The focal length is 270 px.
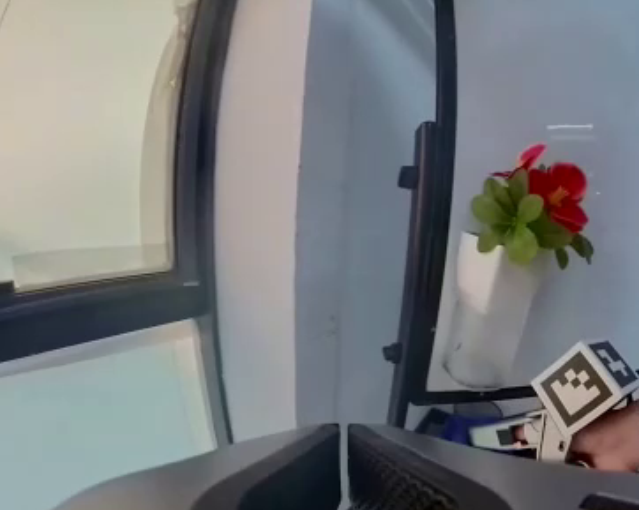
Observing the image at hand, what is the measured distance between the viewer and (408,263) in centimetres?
28.1

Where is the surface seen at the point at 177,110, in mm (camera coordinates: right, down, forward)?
(-309, -317, 527)

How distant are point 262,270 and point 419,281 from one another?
0.259 metres

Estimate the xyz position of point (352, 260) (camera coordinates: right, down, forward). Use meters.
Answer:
(0.059, 0.009, 0.477)

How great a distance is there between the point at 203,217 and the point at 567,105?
626mm

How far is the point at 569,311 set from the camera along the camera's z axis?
10.20 inches

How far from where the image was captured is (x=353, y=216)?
468 millimetres

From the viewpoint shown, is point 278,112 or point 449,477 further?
point 278,112

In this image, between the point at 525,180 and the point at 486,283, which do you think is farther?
the point at 486,283

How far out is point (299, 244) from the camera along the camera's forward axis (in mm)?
382

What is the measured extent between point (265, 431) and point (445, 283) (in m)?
0.471

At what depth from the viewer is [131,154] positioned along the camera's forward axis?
502 millimetres

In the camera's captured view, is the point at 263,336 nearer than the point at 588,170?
No

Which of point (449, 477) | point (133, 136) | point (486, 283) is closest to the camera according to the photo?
point (449, 477)

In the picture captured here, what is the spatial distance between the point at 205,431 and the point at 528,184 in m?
0.901

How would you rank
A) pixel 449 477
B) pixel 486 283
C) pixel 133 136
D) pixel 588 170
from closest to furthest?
pixel 449 477 < pixel 486 283 < pixel 588 170 < pixel 133 136

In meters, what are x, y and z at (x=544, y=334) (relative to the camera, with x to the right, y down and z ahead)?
(0.295, 0.098, 0.266)

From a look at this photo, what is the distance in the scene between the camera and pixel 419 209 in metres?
0.264

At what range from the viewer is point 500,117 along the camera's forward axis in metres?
0.246

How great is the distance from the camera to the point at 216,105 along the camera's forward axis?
513 millimetres

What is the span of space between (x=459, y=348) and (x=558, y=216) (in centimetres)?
15.3

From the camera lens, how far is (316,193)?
39.8 cm

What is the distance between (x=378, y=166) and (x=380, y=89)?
15.9 centimetres
